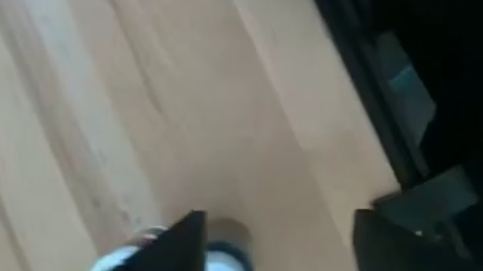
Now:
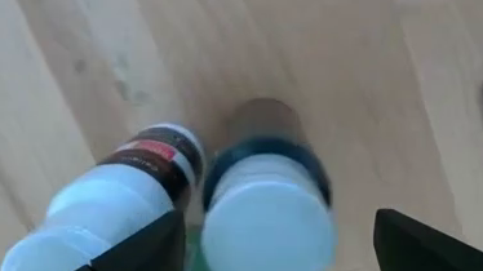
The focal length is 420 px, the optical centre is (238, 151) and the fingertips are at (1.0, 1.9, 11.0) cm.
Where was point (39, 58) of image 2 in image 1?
[68, 199]
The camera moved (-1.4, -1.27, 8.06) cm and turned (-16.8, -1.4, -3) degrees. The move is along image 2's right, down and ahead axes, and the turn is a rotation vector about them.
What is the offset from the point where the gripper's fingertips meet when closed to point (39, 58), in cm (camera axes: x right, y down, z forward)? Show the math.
Match in image 1: (68, 199)
Lens distortion: small
With the camera's turn undone = (68, 199) rotated by (16.8, 1.4, 3) degrees = (79, 66)
Parallax in x = 79 - 39 = 40 px
Pixels from centre = 79 - 238 = -159 px
Depth = (focal length * move right - pixels from centre * move ahead) / parallax = (420 * (-1.4) - (-159) * 8.06) / 40 = (-588 - (-1281.54)) / 40 = 693.54 / 40 = 17.3 cm
Right of the camera = (x - centre x) * depth / focal length = (39 - 238) * 17.3 / 420 = -8.2 cm
Down from the camera = (y - centre y) * depth / focal length = (58 - 151) * 17.3 / 420 = -3.8 cm
From the fingertips = (right, down, depth) - fingertips = (-8.2, -3.8, 17.3) - (1.0, 1.9, 11.0) = (-9.2, -5.7, 6.3) cm
Between the fingers? no
